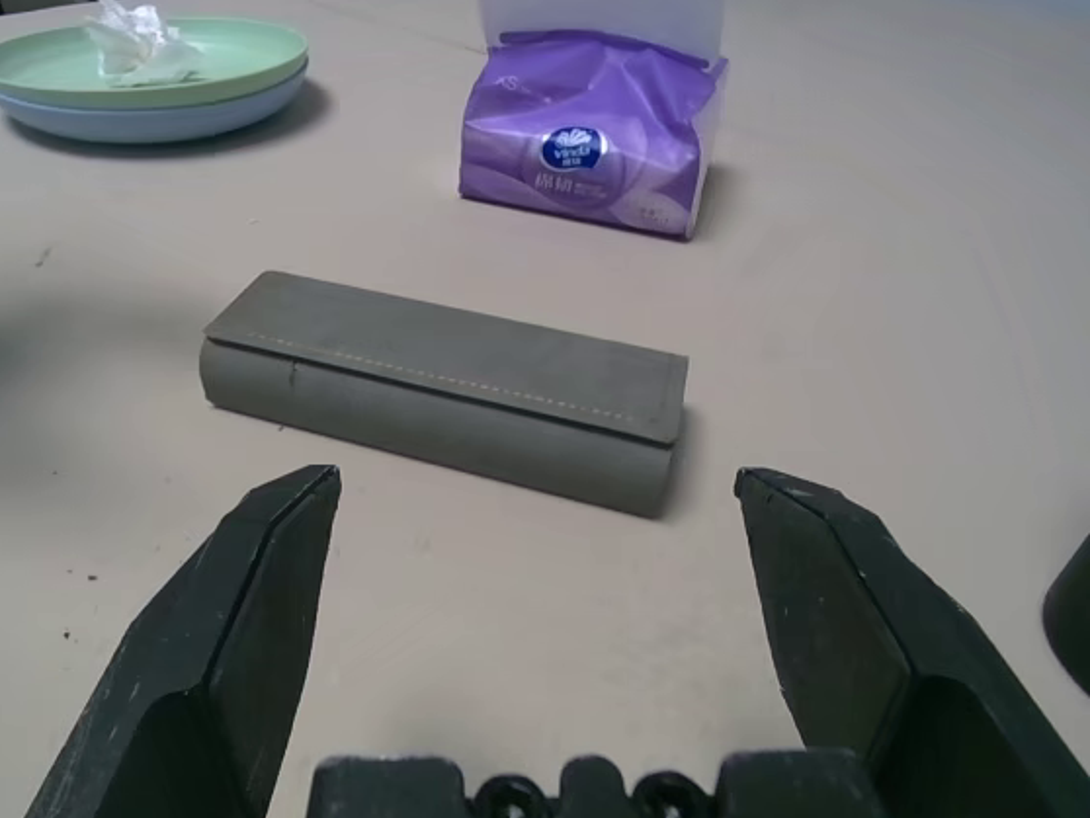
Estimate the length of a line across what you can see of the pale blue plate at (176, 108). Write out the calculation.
True size ≈ 14.9 cm
Opposite edges: (7, 114), (284, 105)
Size in pixels = √((284 − 7)² + (114 − 105)²) = 277 px
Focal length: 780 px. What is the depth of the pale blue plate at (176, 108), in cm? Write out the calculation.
Distance = focal length × true size ÷ size in pixels = 780 × 14.9 ÷ 277 = 42.0 cm
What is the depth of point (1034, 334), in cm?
32.3
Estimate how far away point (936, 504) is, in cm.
24.0
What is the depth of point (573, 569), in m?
0.212
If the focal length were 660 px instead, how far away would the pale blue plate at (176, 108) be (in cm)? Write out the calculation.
Distance = focal length × true size ÷ size in pixels = 660 × 14.9 ÷ 277 = 35.5 cm
